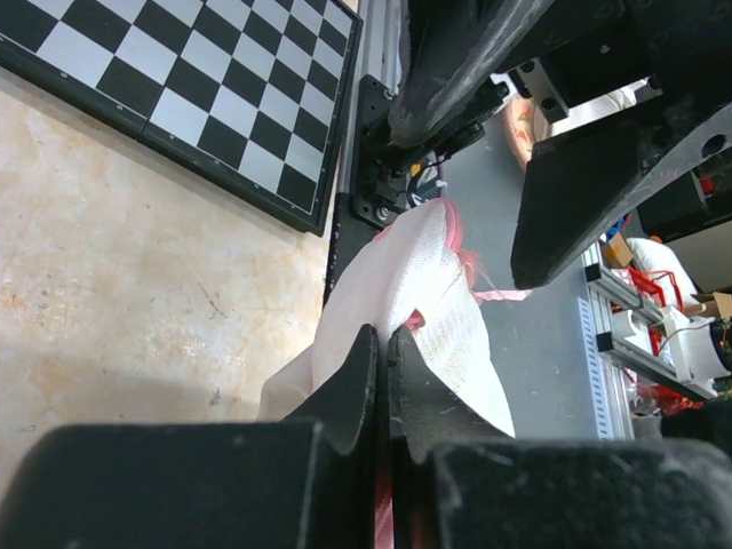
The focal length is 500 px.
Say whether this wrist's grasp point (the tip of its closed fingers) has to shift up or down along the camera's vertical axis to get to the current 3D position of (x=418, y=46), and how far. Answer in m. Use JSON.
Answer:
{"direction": "up", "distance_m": 0.086}

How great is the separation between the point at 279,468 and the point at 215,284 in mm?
354

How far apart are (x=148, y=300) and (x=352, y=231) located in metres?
0.21

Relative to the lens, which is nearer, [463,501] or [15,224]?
[463,501]

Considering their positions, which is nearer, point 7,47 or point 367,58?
point 7,47

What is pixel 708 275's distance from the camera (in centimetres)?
399.6

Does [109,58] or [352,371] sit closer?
[352,371]

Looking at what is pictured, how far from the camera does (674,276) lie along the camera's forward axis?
3.16m

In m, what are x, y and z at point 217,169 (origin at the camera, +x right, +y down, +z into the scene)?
(-0.112, -0.080, 0.380)

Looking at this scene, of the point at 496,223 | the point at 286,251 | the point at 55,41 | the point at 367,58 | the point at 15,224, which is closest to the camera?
the point at 15,224

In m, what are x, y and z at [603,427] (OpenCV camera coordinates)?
(0.340, 0.219, 0.691)

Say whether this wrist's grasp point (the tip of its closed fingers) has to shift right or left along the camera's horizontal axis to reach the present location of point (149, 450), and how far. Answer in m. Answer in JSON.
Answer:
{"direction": "left", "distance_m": 0.021}

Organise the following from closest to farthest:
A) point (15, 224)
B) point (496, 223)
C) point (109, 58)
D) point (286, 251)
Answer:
point (15, 224) < point (109, 58) < point (286, 251) < point (496, 223)

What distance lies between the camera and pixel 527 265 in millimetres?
166

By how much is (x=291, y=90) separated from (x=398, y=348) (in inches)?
15.73

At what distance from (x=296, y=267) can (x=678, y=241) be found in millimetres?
4663

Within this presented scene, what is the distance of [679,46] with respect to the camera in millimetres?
162

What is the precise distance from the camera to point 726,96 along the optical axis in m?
0.15

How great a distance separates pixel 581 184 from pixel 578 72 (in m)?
0.06

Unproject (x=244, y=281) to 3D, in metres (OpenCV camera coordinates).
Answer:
(-0.094, 0.006, 0.387)

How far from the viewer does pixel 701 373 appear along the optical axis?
90.9 centimetres

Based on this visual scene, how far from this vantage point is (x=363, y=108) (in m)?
0.54

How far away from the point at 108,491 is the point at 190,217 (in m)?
0.37

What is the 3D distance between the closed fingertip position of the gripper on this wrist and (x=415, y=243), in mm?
30

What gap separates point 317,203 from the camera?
441 mm

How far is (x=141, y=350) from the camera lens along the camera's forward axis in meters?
0.32

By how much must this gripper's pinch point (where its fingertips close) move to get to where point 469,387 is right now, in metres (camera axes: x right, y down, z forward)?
(0.028, 0.018, 0.014)
